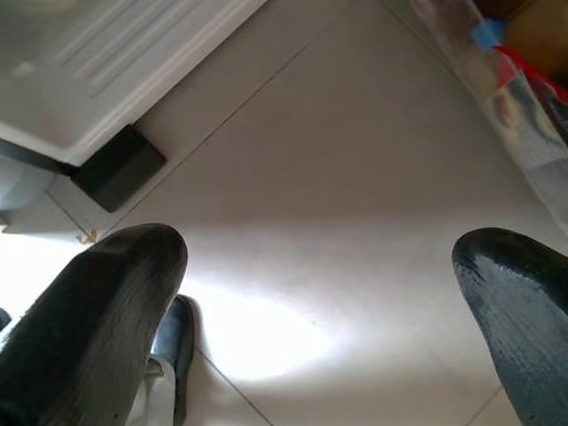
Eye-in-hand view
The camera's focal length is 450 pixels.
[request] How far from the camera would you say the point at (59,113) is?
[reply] approx. 54.7 cm
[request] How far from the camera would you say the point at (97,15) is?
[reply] approx. 55.6 cm
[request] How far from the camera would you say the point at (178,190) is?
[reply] approx. 65.3 cm
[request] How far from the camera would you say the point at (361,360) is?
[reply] approx. 66.5 cm
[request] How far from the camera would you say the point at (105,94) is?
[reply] approx. 55.9 cm
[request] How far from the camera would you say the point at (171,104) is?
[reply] approx. 65.0 cm
